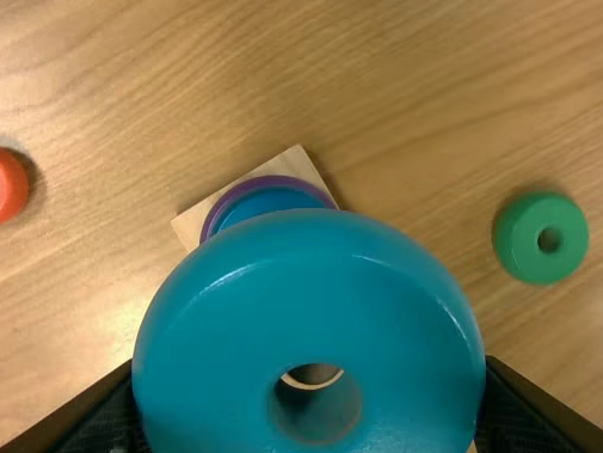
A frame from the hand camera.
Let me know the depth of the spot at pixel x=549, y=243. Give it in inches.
Approximately 11.3 inches
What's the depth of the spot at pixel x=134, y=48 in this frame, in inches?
Approximately 10.2 inches
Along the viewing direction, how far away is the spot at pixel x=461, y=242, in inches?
Approximately 11.6 inches
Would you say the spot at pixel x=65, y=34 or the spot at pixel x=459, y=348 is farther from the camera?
The spot at pixel x=65, y=34
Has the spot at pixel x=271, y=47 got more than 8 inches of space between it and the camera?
Yes
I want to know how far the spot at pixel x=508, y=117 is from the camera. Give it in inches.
Approximately 11.4 inches
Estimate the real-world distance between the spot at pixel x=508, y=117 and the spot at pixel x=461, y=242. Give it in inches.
Approximately 3.3 inches
